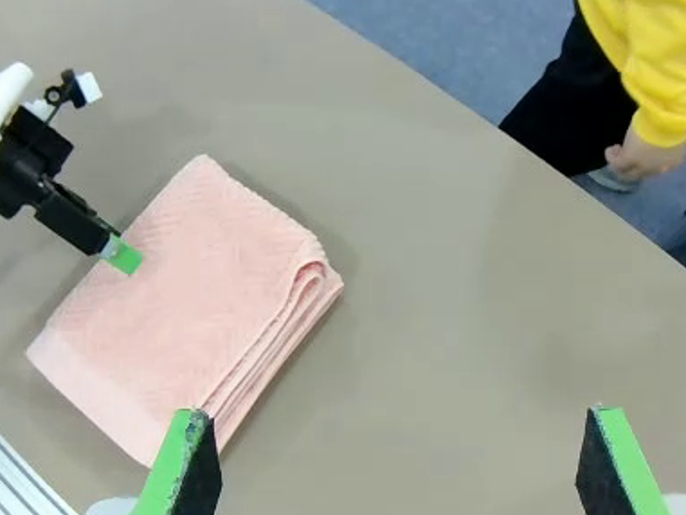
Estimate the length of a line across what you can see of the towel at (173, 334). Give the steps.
Physical size ≈ 25.9 cm
Edges: (102, 429), (271, 205)
Apparent size = √((271 − 102)² + (429 − 205)²) = 281 px
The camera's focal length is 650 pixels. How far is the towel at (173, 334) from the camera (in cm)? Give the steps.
Depth = focal length × physical size ÷ apparent size = 650 × 25.9 ÷ 281 = 59.9 cm
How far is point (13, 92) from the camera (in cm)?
46.2
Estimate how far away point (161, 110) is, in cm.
70.0
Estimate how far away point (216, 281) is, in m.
0.587
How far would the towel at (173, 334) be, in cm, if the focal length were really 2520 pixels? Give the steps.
Depth = focal length × physical size ÷ apparent size = 2520 × 25.9 ÷ 281 = 232.3 cm
